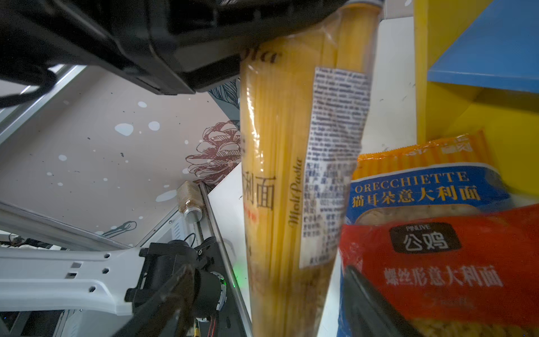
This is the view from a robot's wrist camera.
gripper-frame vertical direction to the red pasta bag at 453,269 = down
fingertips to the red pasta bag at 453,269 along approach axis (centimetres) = 3.9
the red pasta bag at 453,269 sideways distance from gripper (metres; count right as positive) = 0.153
